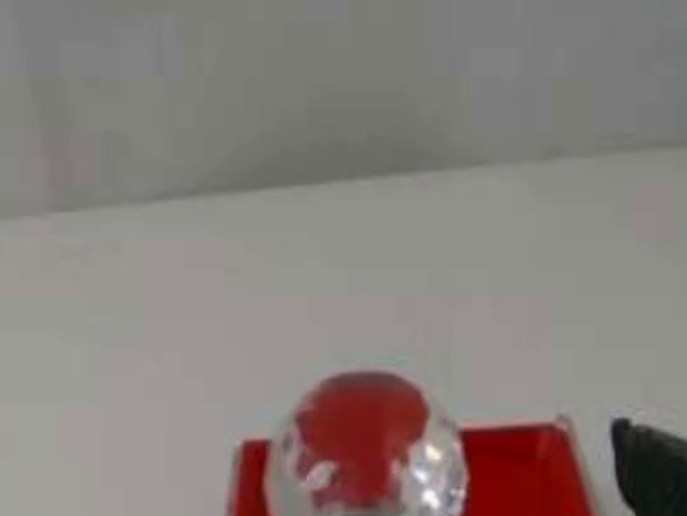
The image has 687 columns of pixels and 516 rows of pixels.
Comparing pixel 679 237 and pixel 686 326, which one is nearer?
pixel 686 326

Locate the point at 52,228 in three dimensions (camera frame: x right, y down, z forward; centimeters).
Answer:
(-14.0, -1.1, 38.6)

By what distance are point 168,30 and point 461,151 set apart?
0.134m

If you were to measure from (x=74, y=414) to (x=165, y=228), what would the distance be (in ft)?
0.369

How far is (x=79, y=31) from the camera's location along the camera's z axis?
362 millimetres

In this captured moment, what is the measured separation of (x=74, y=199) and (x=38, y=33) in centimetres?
5.9

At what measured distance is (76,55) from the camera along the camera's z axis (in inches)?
14.37

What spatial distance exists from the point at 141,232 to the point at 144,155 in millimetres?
27

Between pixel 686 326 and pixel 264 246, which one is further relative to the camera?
pixel 264 246

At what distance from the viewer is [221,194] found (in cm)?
38.9

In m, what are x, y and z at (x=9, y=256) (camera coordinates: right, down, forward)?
(-0.154, -0.001, 0.368)

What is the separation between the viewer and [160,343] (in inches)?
11.97

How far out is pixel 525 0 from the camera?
36.2cm

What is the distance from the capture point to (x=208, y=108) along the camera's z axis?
0.374 meters

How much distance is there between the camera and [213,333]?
306 millimetres

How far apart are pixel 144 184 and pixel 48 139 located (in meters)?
0.047

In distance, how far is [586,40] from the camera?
14.44 inches

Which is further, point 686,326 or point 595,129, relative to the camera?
point 595,129

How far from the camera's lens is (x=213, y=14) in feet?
1.185

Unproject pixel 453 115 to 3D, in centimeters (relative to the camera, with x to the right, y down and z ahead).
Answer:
(4.5, -4.5, 37.6)

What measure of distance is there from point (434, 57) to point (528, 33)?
38 millimetres
